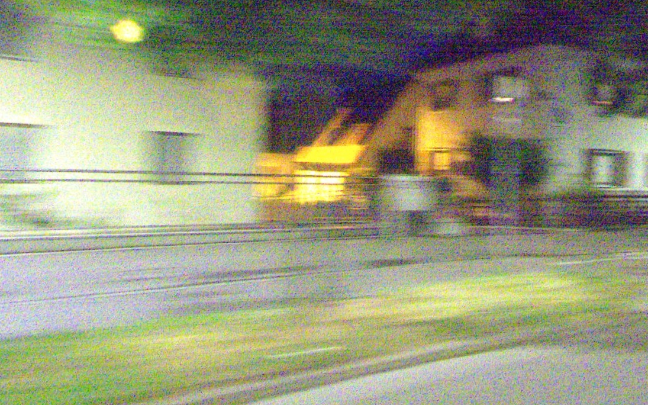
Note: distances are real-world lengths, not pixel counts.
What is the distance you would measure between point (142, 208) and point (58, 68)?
3925 mm

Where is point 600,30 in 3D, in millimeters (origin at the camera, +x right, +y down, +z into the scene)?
(5321, -3168, 10460)

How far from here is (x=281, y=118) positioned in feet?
190

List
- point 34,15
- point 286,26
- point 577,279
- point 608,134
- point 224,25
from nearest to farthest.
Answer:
point 286,26
point 224,25
point 577,279
point 34,15
point 608,134

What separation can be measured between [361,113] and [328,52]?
108 ft

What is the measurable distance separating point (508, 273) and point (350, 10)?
4.13m

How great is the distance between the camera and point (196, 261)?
856 cm

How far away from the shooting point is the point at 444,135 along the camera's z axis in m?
25.4

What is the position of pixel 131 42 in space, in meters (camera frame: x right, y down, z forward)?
(-1.81, -1.47, 5.75)

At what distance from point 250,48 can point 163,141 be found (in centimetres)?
1140

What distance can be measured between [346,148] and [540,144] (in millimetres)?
18093

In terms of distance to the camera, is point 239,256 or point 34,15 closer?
point 239,256

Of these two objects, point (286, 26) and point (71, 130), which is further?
point (71, 130)

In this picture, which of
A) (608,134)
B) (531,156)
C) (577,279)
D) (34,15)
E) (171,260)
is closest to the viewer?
(577,279)

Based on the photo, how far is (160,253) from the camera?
9.21 metres

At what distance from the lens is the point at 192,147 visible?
55.9 feet

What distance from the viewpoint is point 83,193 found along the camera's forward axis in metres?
15.8

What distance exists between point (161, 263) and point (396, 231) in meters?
5.03

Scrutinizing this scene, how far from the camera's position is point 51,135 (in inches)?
603

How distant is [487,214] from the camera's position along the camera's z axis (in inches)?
821

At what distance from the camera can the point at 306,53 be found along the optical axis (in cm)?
474

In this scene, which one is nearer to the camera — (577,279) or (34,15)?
(577,279)

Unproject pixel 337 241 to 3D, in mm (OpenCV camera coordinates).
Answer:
(267, 678, 10574)
